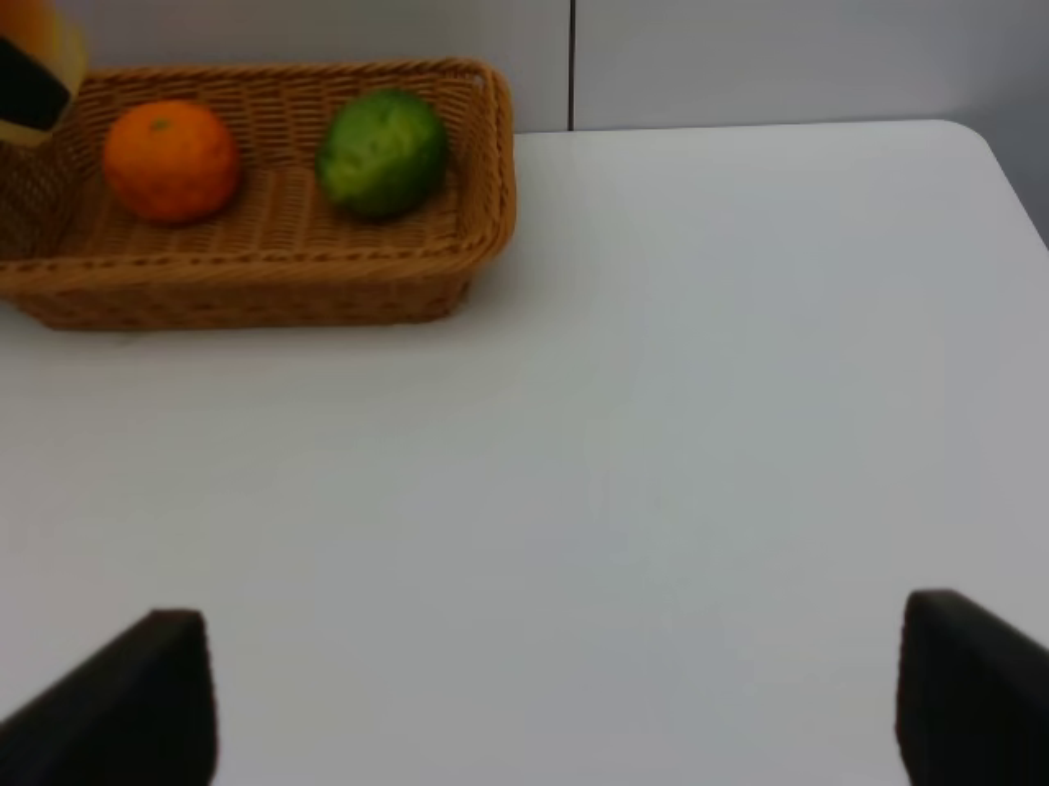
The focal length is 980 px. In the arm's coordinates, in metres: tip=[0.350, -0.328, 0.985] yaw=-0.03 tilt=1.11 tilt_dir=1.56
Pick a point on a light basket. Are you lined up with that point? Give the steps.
Light basket: at (246, 279)
Where the gripper would land if lowered vertically: below the image
Gap right in the image ≈ -0.145 m
Gap up in the image ≈ 0.306 m
Image right, in the arm's axes = (cos(yaw), sin(yaw)) = (cos(-0.03), sin(-0.03)) = (1.000, -0.030)
Image up, in the arm's axes = (-sin(yaw), cos(yaw)) = (0.030, 1.000)
Move = gap right × image right + gap up × image up = -0.145 × (1.000, -0.030) + 0.306 × (0.030, 1.000) = (-0.136, 0.310) m
New position = tip + move = (0.350, -0.328) + (-0.136, 0.310) = (0.214, -0.018) m
Distance to move = √((-0.136)² + 0.310²) = 0.339 m
Lined up (within 0.02 m)? 0.339 ≥ 0.02, so no
